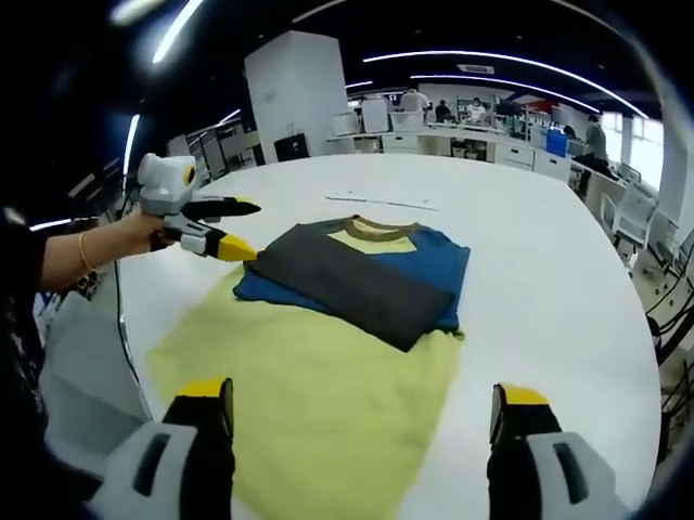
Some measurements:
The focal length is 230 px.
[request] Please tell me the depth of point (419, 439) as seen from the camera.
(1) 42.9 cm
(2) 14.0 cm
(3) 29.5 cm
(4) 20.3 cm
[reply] (2) 14.0 cm
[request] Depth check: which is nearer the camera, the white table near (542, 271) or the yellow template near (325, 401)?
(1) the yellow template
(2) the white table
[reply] (1) the yellow template
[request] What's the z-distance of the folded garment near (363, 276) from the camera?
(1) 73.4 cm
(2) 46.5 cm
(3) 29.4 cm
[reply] (3) 29.4 cm
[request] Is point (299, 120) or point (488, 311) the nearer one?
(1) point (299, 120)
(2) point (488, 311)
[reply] (2) point (488, 311)
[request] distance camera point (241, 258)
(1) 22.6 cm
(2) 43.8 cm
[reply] (1) 22.6 cm
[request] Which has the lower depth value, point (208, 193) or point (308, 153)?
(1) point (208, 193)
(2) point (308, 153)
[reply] (1) point (208, 193)
